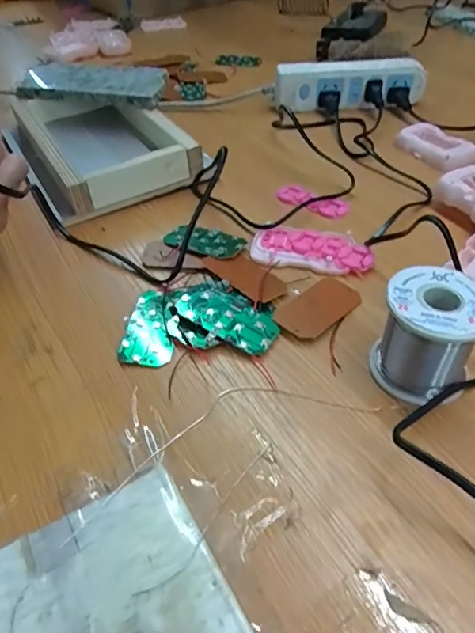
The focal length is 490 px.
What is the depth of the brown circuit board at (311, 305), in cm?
37.3
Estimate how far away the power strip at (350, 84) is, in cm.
63.0
